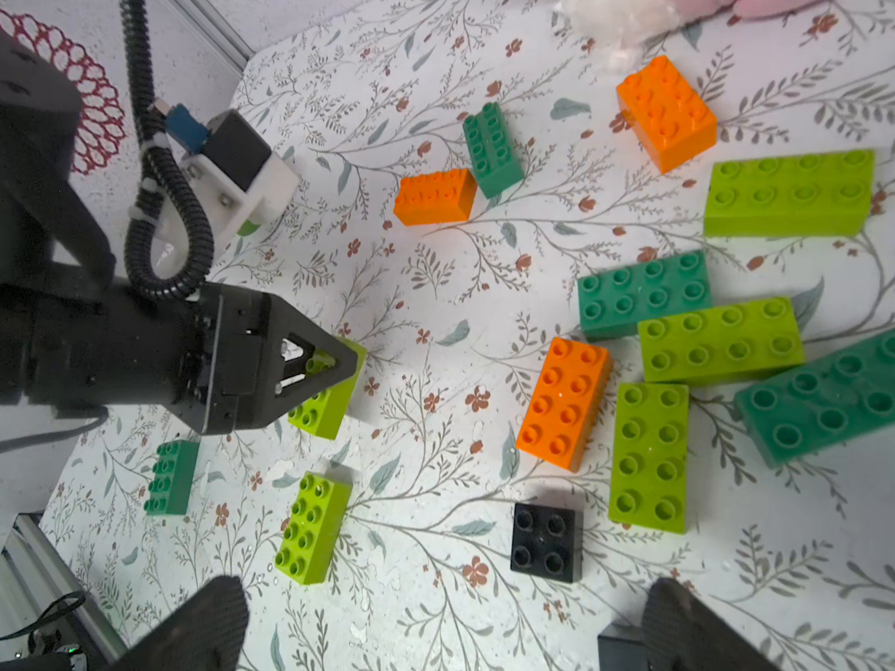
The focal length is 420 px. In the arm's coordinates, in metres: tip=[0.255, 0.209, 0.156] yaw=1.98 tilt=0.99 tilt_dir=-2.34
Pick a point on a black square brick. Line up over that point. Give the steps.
Black square brick: pixel (545, 542)
Going straight down, the gripper lands at: (597, 585)
Gap right in the image ≈ -0.018 m
Gap up in the image ≈ 0.017 m
Image right, in the arm's axes = (cos(yaw), sin(yaw)) = (cos(1.98), sin(1.98)) = (-0.398, 0.917)
Image up, in the arm's axes = (-sin(yaw), cos(yaw)) = (-0.917, -0.398)
Move = gap right × image right + gap up × image up = -0.018 × (-0.398, 0.917) + 0.017 × (-0.917, -0.398) = (-0.008, -0.023) m
New position = tip + move = (0.255, 0.209) + (-0.008, -0.023) = (0.247, 0.186) m
Distance to move = √((-0.008)² + (-0.023)²) = 0.024 m
Already lined up (within 0.02 m)? 0.024 ≥ 0.02, so no
